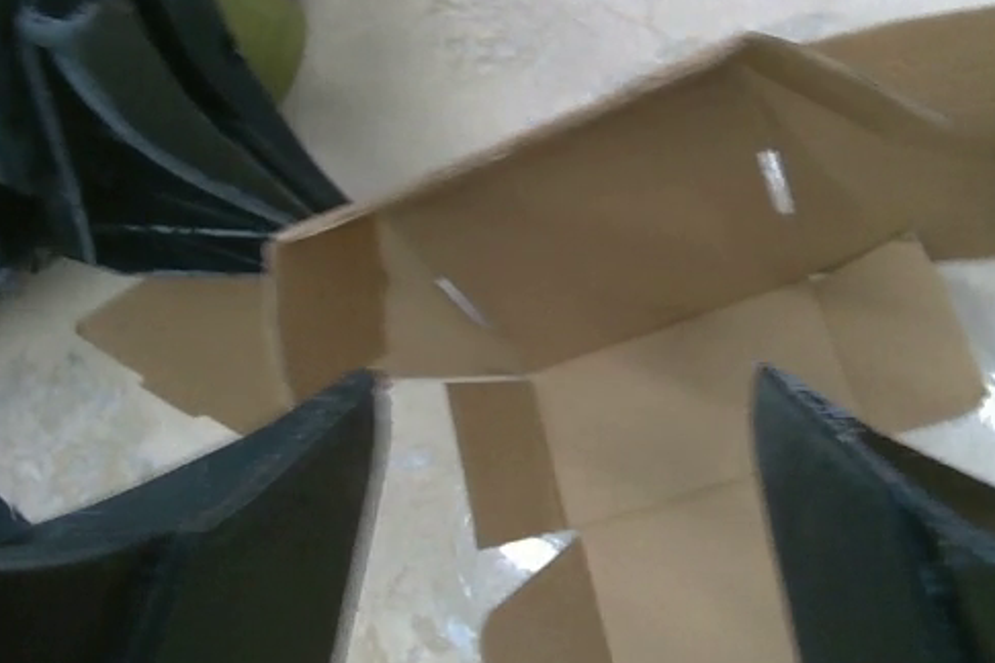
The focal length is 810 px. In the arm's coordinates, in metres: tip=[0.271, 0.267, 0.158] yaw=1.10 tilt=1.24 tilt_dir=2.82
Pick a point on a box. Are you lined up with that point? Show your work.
Box: pixel (721, 226)
Going straight down, the gripper lands at: (736, 464)
Error right in the image: about 0.015 m
Error up in the image: about 0.057 m
Image right, in the arm's axes = (cos(yaw), sin(yaw)) = (cos(1.10), sin(1.10)) = (0.454, 0.891)
Image up, in the arm's axes = (-sin(yaw), cos(yaw)) = (-0.891, 0.454)
Move = error right * image right + error up * image up = 0.015 * (0.454, 0.891) + 0.057 * (-0.891, 0.454) = (-0.044, 0.039) m
Goal = tip + move = (0.271, 0.267) + (-0.044, 0.039) = (0.227, 0.306) m
Distance to move = sqrt((-0.044)^2 + 0.039^2) = 0.059 m
Lined up (within 0.02 m)? 0.059 >= 0.02, so no
